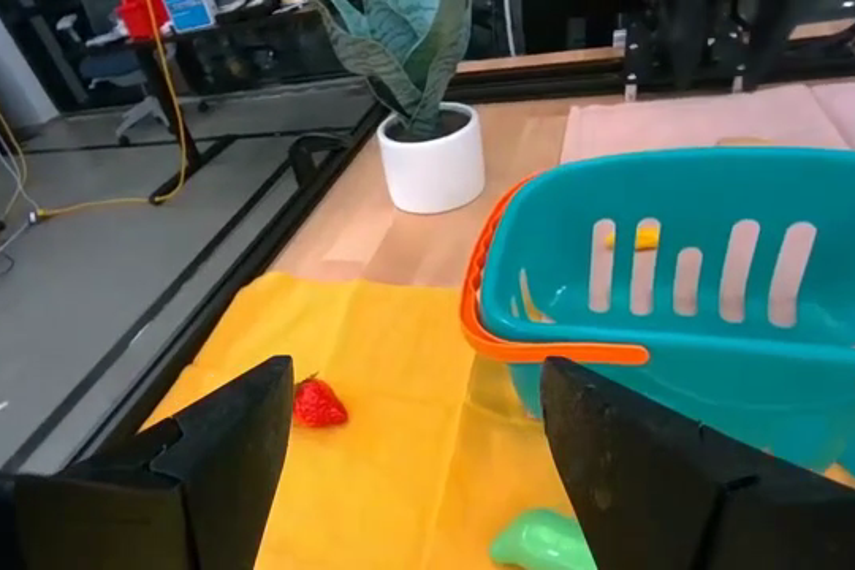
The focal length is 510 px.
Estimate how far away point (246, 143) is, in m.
3.054
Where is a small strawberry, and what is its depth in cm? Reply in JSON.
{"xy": [317, 410], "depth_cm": 31.1}
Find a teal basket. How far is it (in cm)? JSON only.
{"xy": [765, 379], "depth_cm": 18.4}
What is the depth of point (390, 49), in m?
0.420
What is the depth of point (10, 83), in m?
3.719
